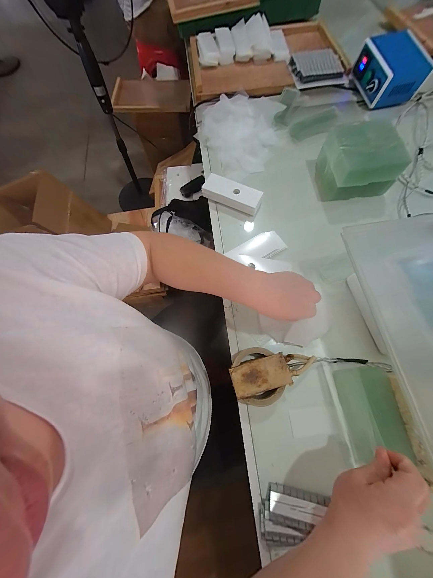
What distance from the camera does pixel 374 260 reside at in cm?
33.7

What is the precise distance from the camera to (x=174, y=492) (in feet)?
0.754

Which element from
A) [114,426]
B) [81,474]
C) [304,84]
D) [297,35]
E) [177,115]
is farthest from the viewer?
[177,115]

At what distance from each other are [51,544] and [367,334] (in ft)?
1.620

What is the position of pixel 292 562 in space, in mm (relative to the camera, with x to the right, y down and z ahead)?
(88, 315, 222)

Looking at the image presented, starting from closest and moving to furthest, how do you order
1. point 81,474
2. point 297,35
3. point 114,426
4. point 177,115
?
point 81,474 → point 114,426 → point 297,35 → point 177,115

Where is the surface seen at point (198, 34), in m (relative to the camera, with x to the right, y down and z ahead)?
(-0.060, -0.864, 0.654)

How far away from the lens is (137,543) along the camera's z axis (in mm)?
175

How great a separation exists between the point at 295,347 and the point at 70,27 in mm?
1370

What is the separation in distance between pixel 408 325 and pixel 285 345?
0.674 feet

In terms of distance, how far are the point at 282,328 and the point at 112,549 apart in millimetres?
335

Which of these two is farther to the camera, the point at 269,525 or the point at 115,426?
the point at 269,525

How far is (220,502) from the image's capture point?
739 millimetres

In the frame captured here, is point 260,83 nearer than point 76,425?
No

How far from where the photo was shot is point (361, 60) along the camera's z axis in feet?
1.837

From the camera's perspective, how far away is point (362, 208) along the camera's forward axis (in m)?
0.479

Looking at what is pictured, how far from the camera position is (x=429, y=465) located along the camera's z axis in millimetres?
271

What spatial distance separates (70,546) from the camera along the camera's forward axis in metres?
0.144

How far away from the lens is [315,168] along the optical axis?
523mm

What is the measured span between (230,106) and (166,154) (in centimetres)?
91.1

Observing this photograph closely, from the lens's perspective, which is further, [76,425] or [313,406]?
[313,406]

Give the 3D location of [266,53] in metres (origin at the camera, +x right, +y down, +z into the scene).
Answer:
(0.161, -0.757, 0.619)

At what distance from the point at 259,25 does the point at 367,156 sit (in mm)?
626
